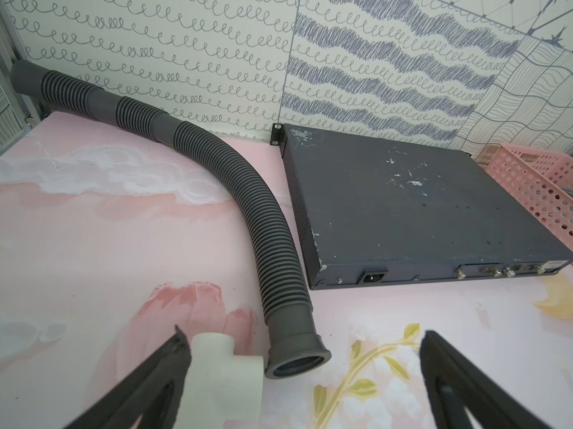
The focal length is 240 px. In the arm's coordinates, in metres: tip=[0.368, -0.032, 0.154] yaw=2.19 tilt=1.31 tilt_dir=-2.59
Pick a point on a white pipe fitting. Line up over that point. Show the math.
White pipe fitting: pixel (224, 379)
Spot straight below the gripper: (263, 419)
Gap right in the picture ≈ -0.034 m
Gap up in the picture ≈ 0.016 m
Picture right, in the arm's axes = (cos(yaw), sin(yaw)) = (cos(2.19), sin(2.19)) = (-0.580, 0.814)
Picture up, in the arm's axes = (-sin(yaw), cos(yaw)) = (-0.814, -0.580)
Move = gap right × picture right + gap up × picture up = -0.034 × (-0.580, 0.814) + 0.016 × (-0.814, -0.580) = (0.007, -0.037) m
Target = tip + move = (0.368, -0.032) + (0.007, -0.037) = (0.375, -0.069) m
Distance to move = √(0.007² + (-0.037)²) = 0.038 m
Already lined up (within 0.02 m)? 0.038 ≥ 0.02, so no
